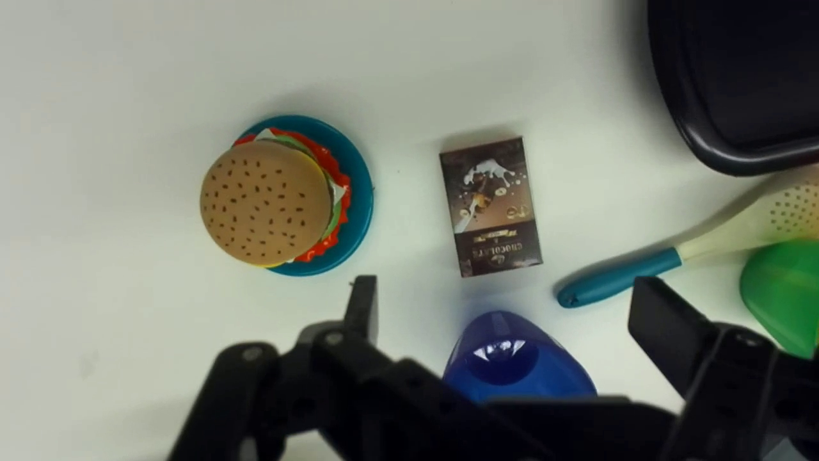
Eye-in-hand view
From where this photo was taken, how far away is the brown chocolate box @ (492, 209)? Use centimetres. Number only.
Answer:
27.0
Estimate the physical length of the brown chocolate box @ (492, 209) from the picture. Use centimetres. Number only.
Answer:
7.4
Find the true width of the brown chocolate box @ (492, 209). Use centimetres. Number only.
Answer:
4.7
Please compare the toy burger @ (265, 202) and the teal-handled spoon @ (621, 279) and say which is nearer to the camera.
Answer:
toy burger
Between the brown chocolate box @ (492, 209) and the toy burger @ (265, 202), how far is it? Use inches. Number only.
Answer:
4.9
